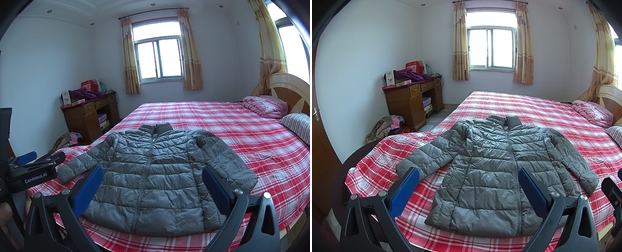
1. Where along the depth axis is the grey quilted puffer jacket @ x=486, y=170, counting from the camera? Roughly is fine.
393 mm.
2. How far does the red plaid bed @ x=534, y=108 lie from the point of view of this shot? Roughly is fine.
979 mm.
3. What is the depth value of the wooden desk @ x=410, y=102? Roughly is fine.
1517 mm.
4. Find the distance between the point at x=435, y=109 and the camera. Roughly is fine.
2346 mm.
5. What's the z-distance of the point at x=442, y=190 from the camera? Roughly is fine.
318 mm.
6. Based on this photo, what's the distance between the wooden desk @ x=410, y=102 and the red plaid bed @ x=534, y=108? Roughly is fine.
1537 mm.
